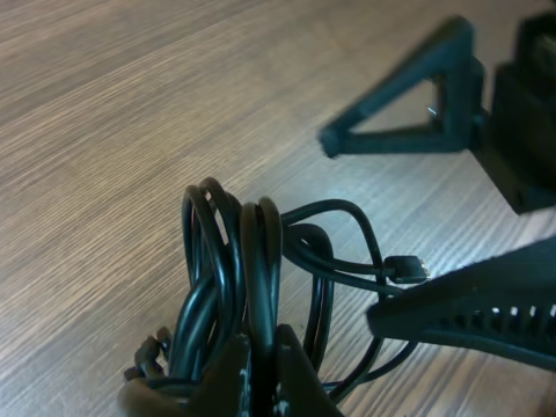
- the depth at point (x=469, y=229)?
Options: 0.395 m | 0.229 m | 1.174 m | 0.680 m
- 0.395 m
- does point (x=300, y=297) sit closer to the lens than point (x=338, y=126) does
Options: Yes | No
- No
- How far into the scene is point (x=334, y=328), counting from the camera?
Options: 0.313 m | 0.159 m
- 0.313 m
